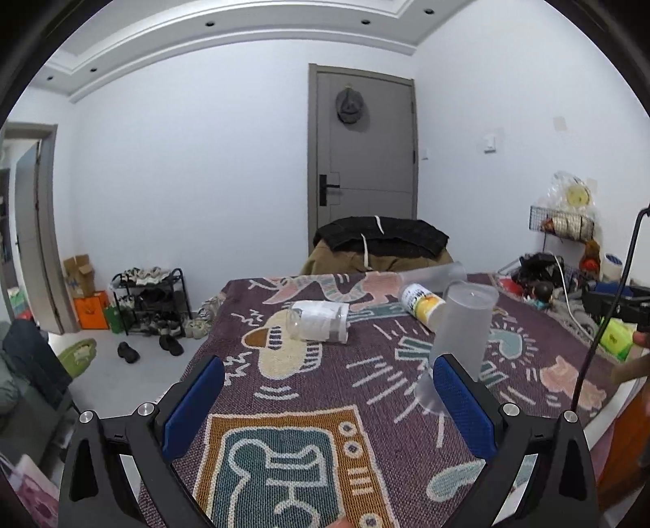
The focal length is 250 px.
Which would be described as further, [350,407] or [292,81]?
[292,81]

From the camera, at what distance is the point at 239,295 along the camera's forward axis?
0.576 m

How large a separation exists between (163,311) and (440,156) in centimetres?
234.8

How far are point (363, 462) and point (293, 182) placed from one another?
1785 mm

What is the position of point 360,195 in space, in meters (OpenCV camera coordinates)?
(0.252, -0.658, 1.825)

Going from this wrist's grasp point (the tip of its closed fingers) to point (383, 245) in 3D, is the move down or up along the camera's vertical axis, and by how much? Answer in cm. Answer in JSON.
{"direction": "up", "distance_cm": 16.7}

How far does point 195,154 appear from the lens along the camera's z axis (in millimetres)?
1491

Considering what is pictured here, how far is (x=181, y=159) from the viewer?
1.478m

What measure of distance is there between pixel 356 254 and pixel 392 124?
1.443 meters

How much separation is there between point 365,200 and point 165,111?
178.6 cm

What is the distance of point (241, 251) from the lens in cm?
181.8

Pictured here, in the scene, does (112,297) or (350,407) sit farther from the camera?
(112,297)

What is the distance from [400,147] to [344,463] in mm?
2059

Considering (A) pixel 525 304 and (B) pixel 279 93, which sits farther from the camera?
(B) pixel 279 93

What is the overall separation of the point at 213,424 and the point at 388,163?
1982mm

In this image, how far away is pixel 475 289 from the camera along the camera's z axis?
0.835 feet

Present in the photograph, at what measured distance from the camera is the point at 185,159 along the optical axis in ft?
4.868

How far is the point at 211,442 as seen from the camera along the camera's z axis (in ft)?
0.708

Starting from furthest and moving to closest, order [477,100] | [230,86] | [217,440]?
[230,86], [477,100], [217,440]

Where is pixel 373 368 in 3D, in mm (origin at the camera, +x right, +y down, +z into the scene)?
(70, 131, 358)

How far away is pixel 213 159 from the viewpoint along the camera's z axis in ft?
5.041

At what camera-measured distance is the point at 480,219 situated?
119.7 centimetres

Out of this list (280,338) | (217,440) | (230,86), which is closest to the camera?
(217,440)

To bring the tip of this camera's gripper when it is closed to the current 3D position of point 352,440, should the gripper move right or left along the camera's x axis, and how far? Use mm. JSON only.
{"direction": "right", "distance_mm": 28}

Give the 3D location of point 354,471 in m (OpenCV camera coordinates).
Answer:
(0.027, 0.189, 0.197)

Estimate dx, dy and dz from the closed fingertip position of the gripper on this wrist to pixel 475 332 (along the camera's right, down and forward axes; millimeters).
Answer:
(157, 18, 99)

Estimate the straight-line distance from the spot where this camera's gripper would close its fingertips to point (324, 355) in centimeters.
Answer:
27.6
